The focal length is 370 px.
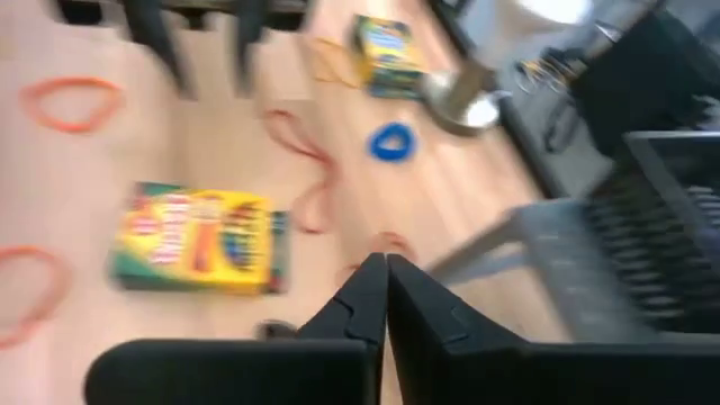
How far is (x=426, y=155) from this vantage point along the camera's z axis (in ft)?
1.353

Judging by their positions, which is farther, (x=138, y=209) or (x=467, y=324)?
(x=138, y=209)

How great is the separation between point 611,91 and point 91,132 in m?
2.498

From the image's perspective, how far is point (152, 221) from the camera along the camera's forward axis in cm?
25.0

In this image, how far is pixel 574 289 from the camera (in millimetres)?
198

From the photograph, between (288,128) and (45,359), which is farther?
(288,128)

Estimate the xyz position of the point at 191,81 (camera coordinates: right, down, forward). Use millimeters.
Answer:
(-163, -122, 356)

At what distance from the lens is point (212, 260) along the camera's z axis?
250mm

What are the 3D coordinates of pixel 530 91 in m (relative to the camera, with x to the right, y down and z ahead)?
(1.066, -0.701, 2.228)

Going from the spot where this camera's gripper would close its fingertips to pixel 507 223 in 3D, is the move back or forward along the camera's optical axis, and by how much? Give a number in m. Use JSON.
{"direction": "forward", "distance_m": 0.115}

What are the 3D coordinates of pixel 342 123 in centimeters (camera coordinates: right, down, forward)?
(-1.6, -8.9, 39.5)

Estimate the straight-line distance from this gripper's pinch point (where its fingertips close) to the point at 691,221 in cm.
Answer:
16.4

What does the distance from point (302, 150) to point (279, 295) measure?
5.74 inches

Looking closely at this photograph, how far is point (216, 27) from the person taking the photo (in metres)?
0.404

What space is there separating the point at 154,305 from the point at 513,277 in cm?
31.9

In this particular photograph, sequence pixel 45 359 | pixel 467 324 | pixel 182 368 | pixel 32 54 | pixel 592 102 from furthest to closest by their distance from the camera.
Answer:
pixel 592 102, pixel 32 54, pixel 45 359, pixel 467 324, pixel 182 368

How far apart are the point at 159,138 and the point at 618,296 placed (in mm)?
356

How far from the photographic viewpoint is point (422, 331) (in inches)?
2.63

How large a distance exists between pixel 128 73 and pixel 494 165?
40.1cm

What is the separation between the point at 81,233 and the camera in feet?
0.846

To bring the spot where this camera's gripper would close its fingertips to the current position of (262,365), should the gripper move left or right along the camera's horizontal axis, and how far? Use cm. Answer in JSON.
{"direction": "left", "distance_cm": 1.9}

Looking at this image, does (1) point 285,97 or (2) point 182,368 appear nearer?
(2) point 182,368

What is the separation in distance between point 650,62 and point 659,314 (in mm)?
2322

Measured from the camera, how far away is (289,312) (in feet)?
0.910

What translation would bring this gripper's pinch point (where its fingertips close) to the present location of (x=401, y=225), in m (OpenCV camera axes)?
(0.032, 0.001, 0.243)

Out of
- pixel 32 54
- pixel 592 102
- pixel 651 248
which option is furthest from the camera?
pixel 592 102

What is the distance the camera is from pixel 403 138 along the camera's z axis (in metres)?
0.406
